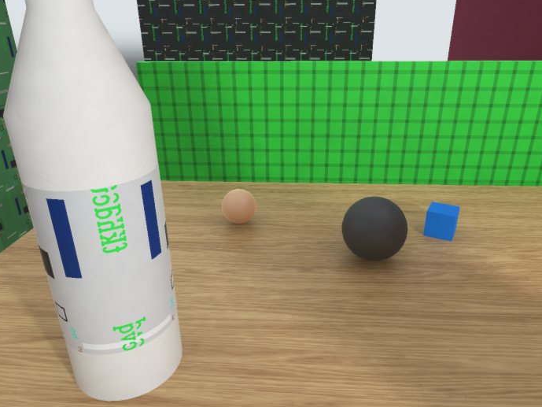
[INFO] the cube at pixel [441, 221] observed depth: 47.0 centimeters.
[INFO] less depth (the point at [64, 169] vs the ball at pixel [374, 228]): The point at [64, 169].
[INFO] depth at the point at [357, 32]: 151.8 centimeters.
[INFO] depth difference (the point at [152, 50] farther than the point at [90, 162]): 138.5 centimeters.
